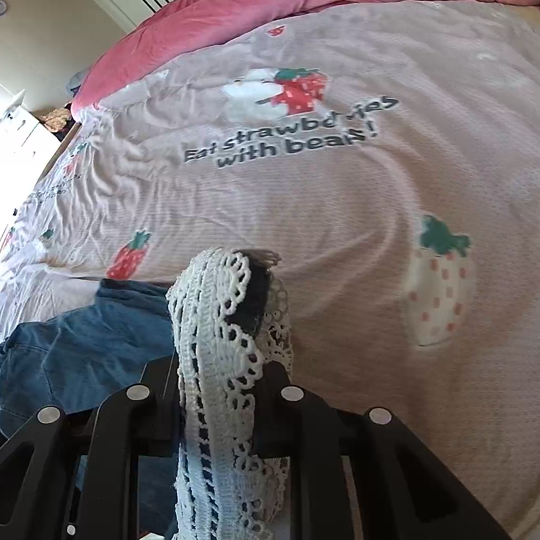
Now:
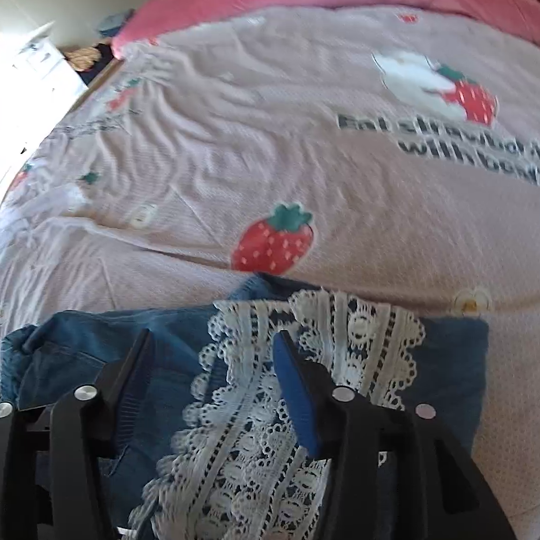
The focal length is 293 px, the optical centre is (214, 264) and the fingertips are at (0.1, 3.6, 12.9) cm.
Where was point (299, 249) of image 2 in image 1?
[139, 259]
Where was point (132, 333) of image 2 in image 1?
[55, 328]
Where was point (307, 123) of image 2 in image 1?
[163, 166]
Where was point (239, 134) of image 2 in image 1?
[126, 185]
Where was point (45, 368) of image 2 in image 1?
[13, 358]
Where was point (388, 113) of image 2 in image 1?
[219, 137]
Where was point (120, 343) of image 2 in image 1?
[49, 336]
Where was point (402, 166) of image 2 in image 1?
[211, 180]
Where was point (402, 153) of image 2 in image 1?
[216, 168]
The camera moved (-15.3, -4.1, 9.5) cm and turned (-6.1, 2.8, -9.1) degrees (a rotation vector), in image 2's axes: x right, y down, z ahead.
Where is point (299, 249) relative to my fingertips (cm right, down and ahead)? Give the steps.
Match in image 1: (139, 259)
Lens distortion: small
Corrected for the turn = (139, 259) rotated by (6.1, -2.8, 9.1) degrees = (127, 214)
Disparity in x = 127 - 299 = -172 px
Pixels from centre = 127 - 214 = -87 px
Depth = (focal length * move right - pixels from centre * move ahead) / disparity = (293 * (-15.3) - (-87) * 9.5) / (-172) = (-4482.9 - (-826.5)) / (-172) = -3656.4 / (-172) = 21.3 cm
Right of the camera: about 6.4 cm
Down from the camera: about -1.2 cm
Offset = (right, down, depth) - fingertips = (6.4, -1.2, 21.3) - (0.1, 3.6, 12.9) = (6.3, -4.8, 8.4) cm
Between the fingers? no
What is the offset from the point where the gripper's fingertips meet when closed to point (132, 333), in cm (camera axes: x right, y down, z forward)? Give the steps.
Match in image 1: (55, 328)
Lens distortion: too large to triangulate
Depth: about 21.4 cm
Right of the camera: about -6.3 cm
Down from the camera: about 5.3 cm
Offset = (right, down, depth) - fingertips = (-6.3, 5.3, 21.4) - (0.1, 3.6, 12.9) = (-6.4, 1.7, 8.5) cm
Between the fingers? no
